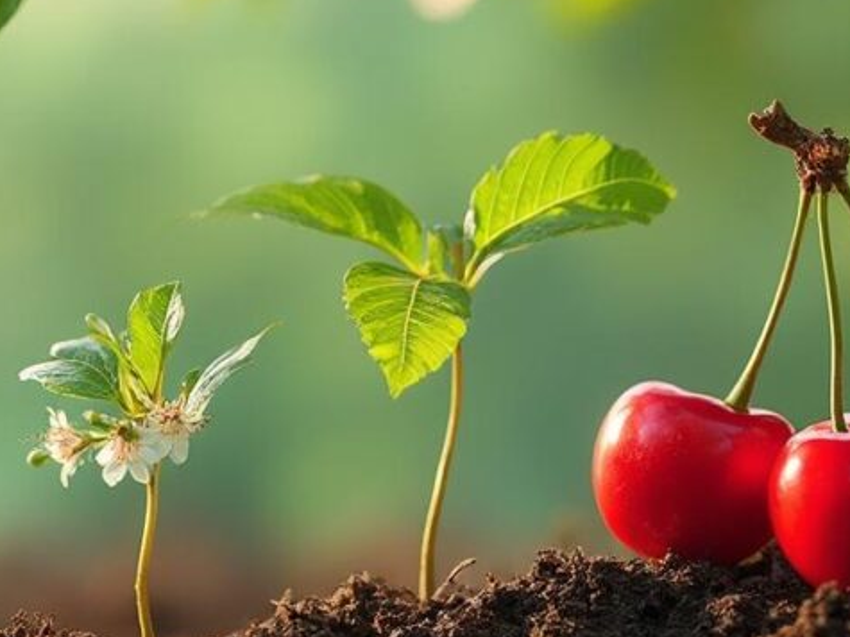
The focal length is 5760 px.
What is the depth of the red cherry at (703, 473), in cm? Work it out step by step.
Endpoints: (596, 436), (791, 436)
Physical size ≈ 2.5 cm
Size in the image = 791 - 596 = 195 px
Depth = focal length × physical size / size in the image = 5760 × 2.5 / 195 = 73.8 cm
